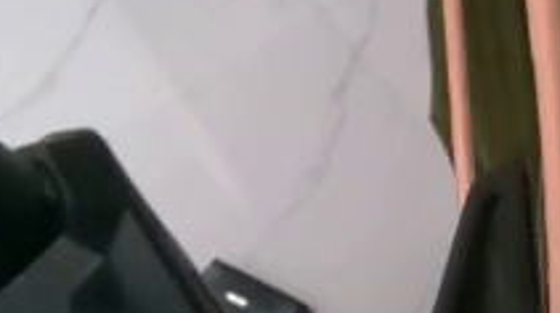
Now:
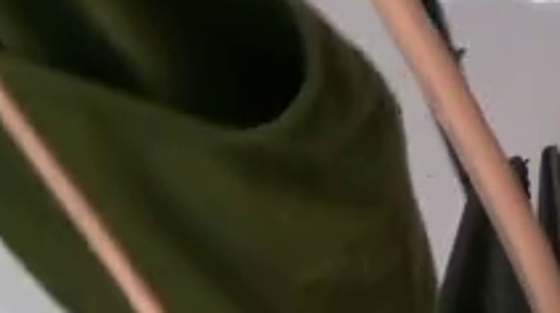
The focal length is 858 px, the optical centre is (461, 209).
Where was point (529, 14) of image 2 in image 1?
out of view
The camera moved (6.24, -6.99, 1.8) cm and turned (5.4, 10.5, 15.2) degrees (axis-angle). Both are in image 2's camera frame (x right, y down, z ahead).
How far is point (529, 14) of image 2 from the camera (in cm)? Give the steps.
In image 1: out of view, so can't triangulate
Depth by eye ≈ 168.3 cm
